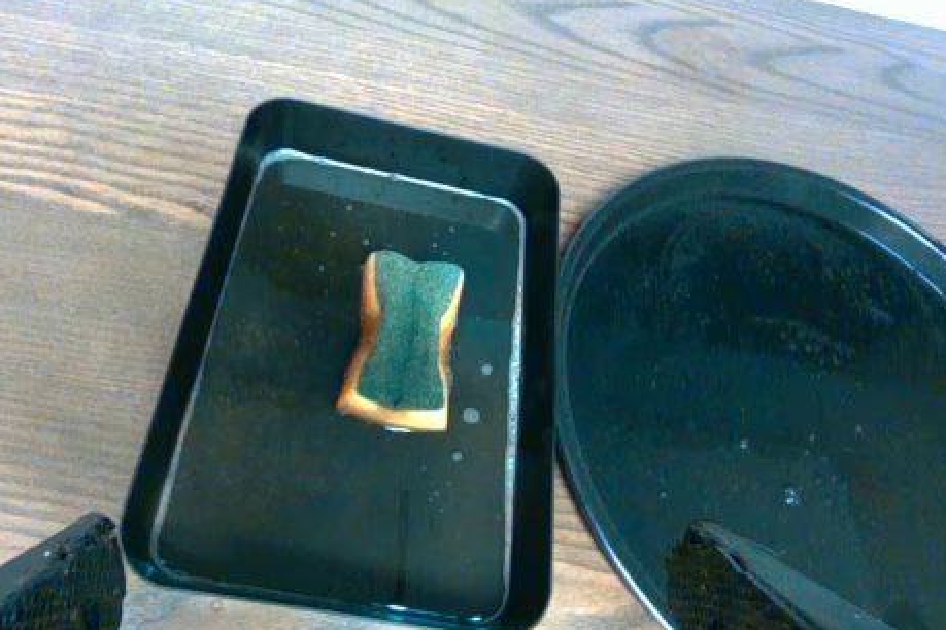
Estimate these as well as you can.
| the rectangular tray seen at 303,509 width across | 19.2 cm |
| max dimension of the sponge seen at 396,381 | 8.9 cm |
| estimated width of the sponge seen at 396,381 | 4.6 cm |
